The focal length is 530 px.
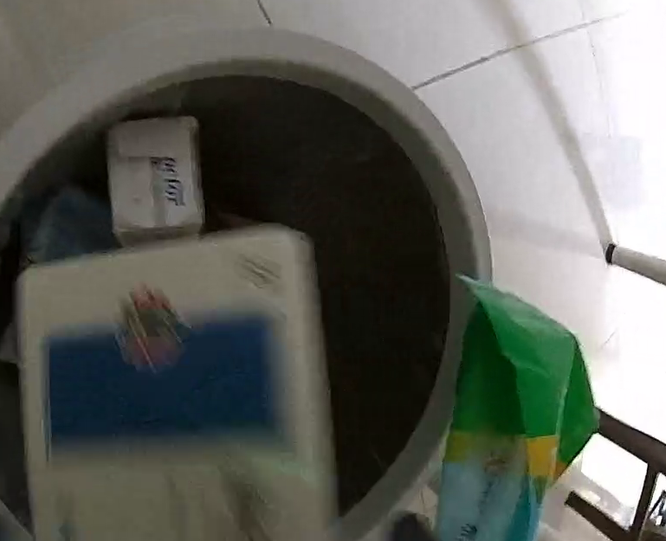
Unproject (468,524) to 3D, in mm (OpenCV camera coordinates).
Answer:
(47, 77, 153)

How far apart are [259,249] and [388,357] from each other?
0.463 ft

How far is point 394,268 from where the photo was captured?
0.273m

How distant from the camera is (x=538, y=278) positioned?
2.486ft

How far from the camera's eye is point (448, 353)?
0.260 m

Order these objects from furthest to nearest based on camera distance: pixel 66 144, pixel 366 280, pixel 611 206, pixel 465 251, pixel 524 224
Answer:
pixel 611 206 → pixel 524 224 → pixel 366 280 → pixel 465 251 → pixel 66 144

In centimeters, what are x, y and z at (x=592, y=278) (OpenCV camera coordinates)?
(46.6, -0.6, 86.9)

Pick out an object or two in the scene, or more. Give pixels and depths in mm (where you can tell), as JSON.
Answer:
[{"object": "white-and-blue medicine box", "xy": [180, 475]}, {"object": "small white carton", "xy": [154, 182], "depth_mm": 192}, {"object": "round grey trash bin", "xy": [190, 51], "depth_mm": 150}]

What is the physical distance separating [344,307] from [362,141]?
0.103m

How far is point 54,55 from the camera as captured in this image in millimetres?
347

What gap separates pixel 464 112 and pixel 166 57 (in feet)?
1.681

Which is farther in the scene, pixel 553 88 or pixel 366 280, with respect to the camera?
pixel 553 88

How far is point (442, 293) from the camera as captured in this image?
0.847ft

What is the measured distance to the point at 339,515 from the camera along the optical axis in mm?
249

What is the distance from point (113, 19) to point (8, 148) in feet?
0.992

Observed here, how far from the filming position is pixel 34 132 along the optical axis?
0.130 meters

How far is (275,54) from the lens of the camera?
0.549ft

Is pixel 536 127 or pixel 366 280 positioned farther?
pixel 536 127
